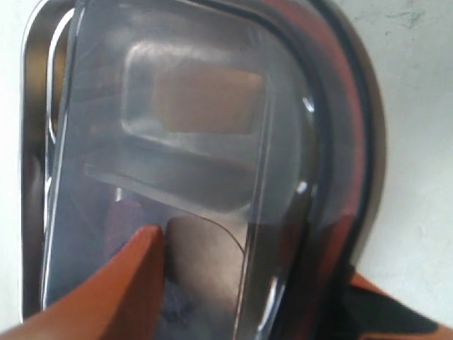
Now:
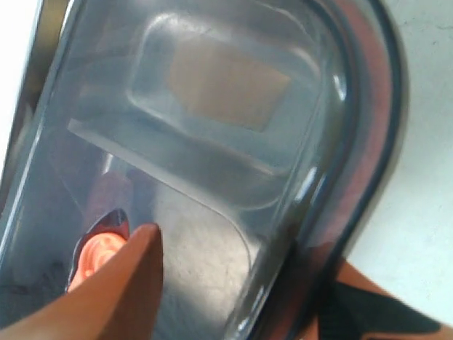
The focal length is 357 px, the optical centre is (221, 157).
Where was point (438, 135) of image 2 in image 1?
[409, 124]
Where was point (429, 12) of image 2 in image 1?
[376, 3]
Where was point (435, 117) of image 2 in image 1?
[403, 106]
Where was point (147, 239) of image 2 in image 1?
on the gripper
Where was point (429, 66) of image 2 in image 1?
[386, 57]
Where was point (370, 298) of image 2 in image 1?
on the gripper
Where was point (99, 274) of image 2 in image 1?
on the gripper
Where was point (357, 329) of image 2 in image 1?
on the gripper
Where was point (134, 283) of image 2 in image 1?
on the gripper
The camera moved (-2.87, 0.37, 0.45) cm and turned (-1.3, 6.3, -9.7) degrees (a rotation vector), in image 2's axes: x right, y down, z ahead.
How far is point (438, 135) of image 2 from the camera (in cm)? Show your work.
In image 1: (409, 124)
Lens distortion: small
Without the rotation = (409, 124) rotated by (1.3, -6.3, 9.7) degrees = (365, 145)
Parallax in x = 365 - 438 = -73 px
Pixels from centre = 365 - 221 = 144 px
Depth = (focal length * move right - pixels from centre * move ahead) / parallax = (357 * (-2.87) - 144 * 0.45) / (-73) = (-1024.59 - 64.8) / (-73) = -1089.39 / (-73) = 14.9 cm
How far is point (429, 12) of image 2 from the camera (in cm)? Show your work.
In image 1: (376, 3)
Lens distortion: small
Without the rotation = (376, 3) rotated by (1.3, -6.3, 9.7) degrees = (356, 25)
Parallax in x = 356 - 429 = -73 px
Pixels from centre = 356 - 221 = 135 px
Depth = (focal length * move right - pixels from centre * move ahead) / parallax = (357 * (-2.87) - 135 * 0.45) / (-73) = (-1024.59 - 60.75) / (-73) = -1085.34 / (-73) = 14.9 cm
